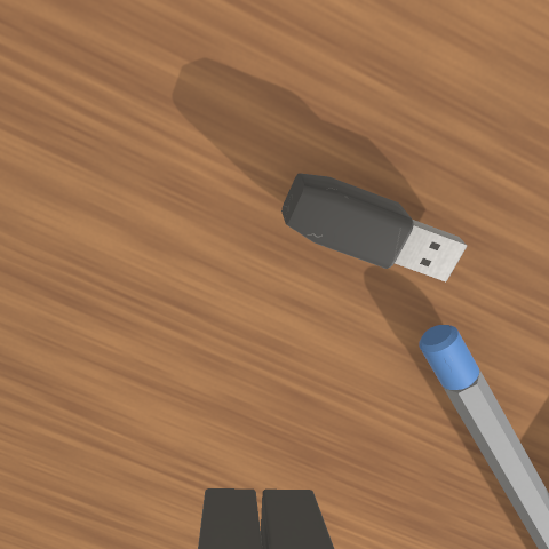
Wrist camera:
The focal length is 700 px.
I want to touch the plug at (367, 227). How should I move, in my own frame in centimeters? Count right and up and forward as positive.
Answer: +2.1, +4.3, +3.2
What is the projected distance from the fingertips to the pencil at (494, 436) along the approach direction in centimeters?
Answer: 4.0
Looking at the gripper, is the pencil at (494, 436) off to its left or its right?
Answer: right
